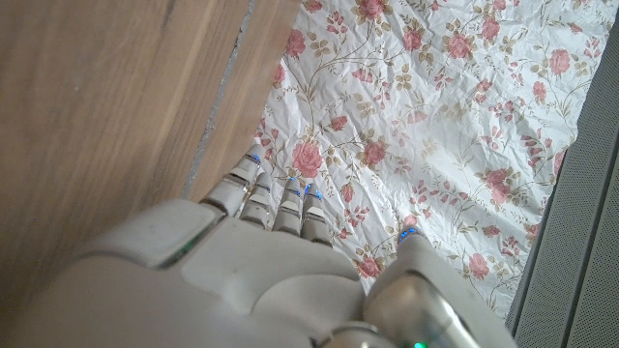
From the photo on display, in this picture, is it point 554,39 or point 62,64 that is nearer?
point 62,64

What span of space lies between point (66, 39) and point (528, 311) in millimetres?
1637

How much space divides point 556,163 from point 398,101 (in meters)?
0.47

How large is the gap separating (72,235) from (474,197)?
0.74 meters

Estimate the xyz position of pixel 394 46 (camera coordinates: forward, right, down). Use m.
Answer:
(0.547, 0.204, -0.315)

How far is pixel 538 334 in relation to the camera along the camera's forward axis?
1030 millimetres

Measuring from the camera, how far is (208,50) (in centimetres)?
20.9

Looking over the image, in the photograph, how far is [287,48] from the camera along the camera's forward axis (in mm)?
540

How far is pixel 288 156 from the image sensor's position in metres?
0.54

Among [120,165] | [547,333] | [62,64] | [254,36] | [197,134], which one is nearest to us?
[62,64]

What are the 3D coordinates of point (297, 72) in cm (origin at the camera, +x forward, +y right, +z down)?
(54.3, -4.0, -25.4)

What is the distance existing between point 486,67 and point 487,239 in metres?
0.42

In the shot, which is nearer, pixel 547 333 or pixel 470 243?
pixel 470 243

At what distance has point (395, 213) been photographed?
0.57 meters

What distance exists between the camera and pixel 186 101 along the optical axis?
0.20 meters

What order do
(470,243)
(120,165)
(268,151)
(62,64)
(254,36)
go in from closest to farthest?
(62,64) < (120,165) < (254,36) < (268,151) < (470,243)

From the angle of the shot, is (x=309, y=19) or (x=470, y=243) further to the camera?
(x=470, y=243)

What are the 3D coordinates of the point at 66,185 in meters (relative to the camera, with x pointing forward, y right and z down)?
(0.119, -0.136, 0.002)

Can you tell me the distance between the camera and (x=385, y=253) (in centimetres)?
56.1

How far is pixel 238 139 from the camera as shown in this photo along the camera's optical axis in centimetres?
40.3

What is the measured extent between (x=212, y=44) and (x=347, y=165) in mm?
400

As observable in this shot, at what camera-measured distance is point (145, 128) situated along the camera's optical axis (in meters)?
0.16

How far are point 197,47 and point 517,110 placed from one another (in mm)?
744
